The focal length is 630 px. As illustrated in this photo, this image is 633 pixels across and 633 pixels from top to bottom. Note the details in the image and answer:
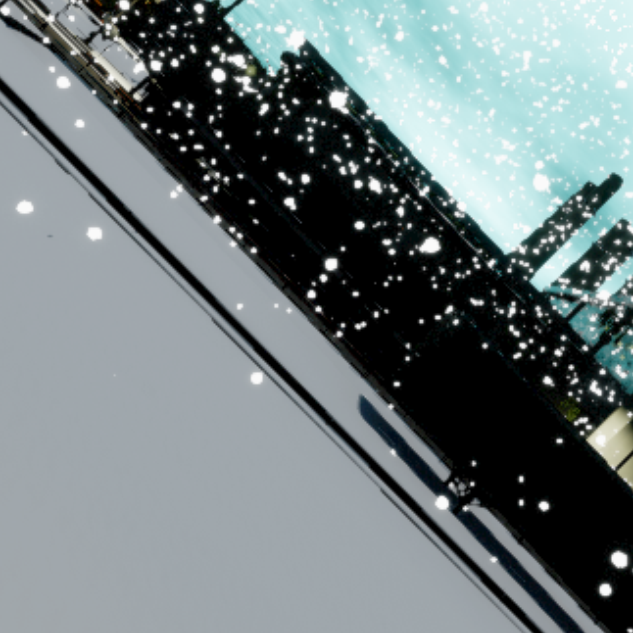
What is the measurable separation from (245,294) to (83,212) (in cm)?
532

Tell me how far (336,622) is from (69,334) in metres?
4.30

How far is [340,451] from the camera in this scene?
1304cm

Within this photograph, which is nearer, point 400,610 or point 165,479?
point 165,479

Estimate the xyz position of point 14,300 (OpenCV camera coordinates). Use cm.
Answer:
(-303, -22, 710)

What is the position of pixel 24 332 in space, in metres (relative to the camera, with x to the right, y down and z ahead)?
(-2.79, 0.10, 6.78)

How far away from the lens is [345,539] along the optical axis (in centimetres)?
952

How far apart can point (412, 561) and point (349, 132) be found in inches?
1430

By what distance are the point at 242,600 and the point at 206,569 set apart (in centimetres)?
45

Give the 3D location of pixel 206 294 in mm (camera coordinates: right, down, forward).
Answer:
(-2108, -507, 13203)

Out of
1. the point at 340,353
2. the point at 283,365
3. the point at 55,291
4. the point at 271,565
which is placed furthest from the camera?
the point at 340,353

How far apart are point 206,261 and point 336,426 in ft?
16.3

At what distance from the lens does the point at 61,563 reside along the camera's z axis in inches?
189

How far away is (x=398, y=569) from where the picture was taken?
1041 cm

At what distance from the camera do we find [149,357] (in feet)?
29.0

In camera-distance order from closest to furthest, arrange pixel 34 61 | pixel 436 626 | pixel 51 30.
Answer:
pixel 436 626 < pixel 34 61 < pixel 51 30

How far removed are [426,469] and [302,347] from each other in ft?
16.5

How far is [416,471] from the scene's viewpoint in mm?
16526

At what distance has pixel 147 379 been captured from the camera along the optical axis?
829cm

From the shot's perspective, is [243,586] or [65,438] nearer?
[65,438]

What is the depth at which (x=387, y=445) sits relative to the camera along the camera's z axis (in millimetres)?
15933

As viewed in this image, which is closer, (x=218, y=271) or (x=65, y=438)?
(x=65, y=438)

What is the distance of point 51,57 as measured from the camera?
21.6 m
